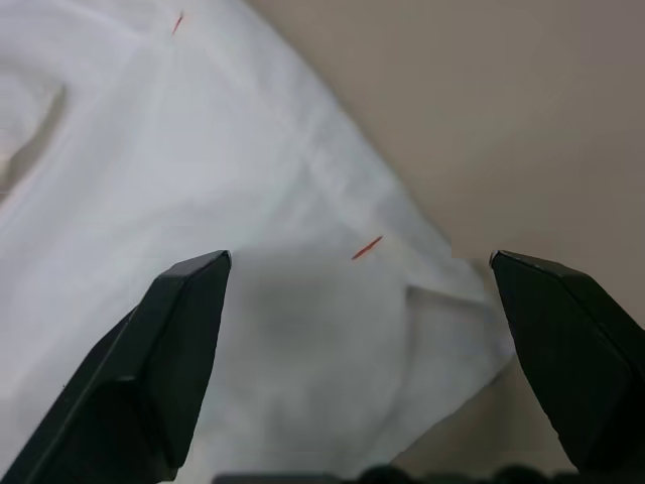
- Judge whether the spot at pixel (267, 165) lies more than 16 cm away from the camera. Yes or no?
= No.
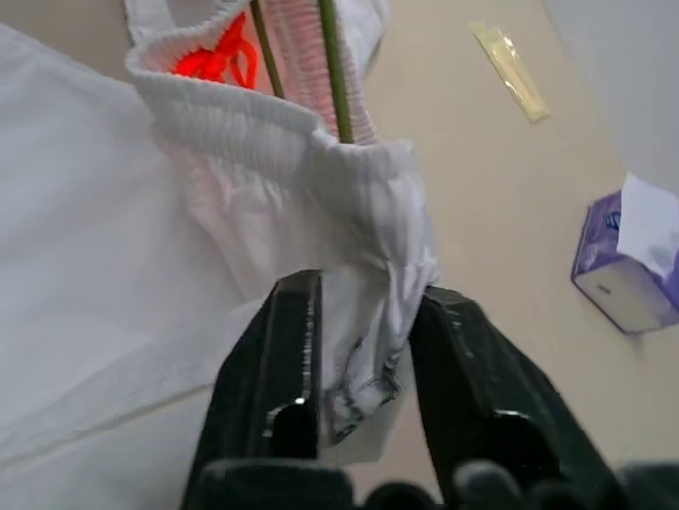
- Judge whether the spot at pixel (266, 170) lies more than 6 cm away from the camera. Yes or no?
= Yes.
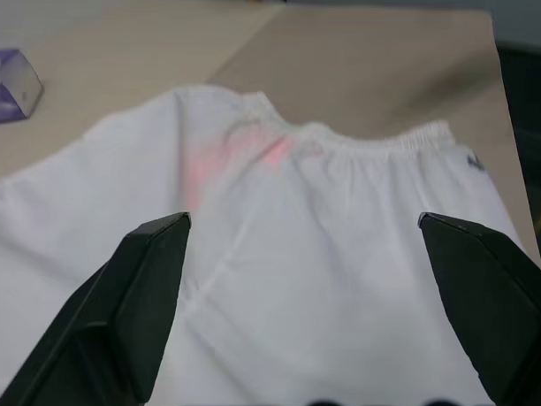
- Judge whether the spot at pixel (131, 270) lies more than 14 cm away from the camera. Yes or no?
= No.
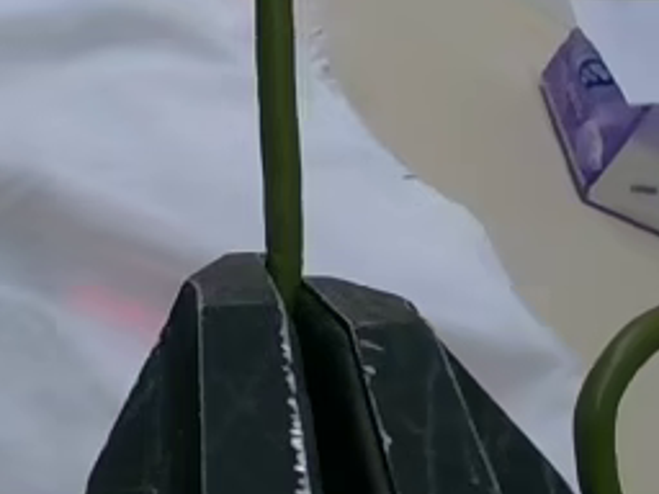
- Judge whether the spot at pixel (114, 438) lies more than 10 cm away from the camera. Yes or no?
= No.
